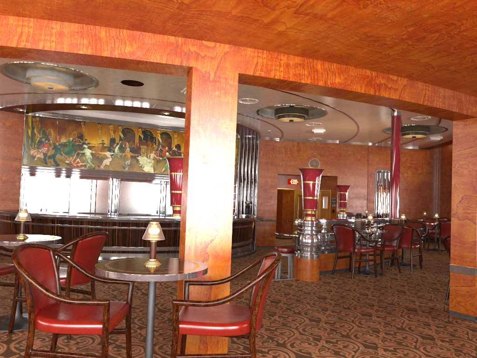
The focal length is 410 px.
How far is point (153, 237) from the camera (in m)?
2.347
